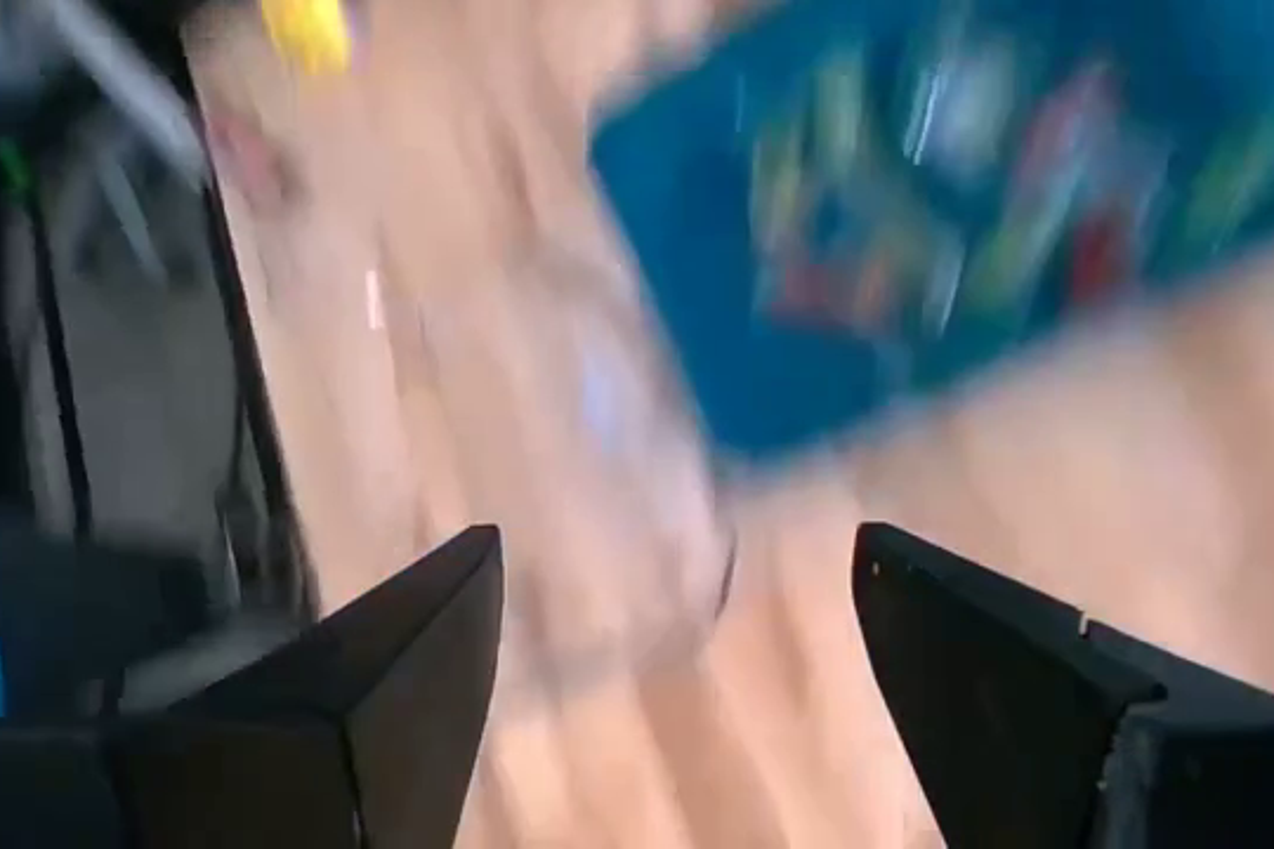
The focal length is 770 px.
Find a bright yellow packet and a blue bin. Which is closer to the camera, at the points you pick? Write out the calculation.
Bright yellow packet: at (300, 36), depth ≈ 50.7 cm
Blue bin: at (1223, 60), depth ≈ 30.0 cm
Comparison: 30.0 < 50.7
Answer: blue bin
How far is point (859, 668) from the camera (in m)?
0.33
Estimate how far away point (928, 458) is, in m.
0.33
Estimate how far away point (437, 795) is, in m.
0.08
